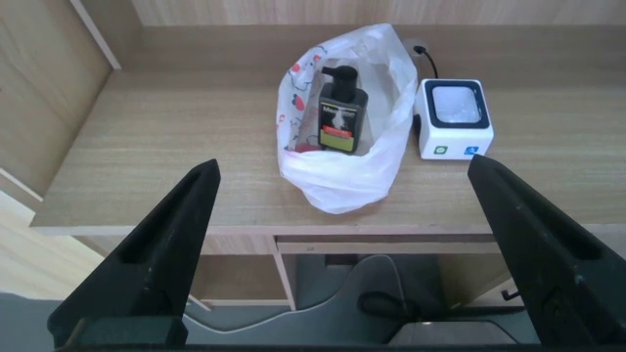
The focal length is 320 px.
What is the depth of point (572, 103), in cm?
55.3
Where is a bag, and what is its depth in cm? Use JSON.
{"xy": [341, 181], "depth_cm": 38.2}
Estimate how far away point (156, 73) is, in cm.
58.3
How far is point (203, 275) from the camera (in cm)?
95.5
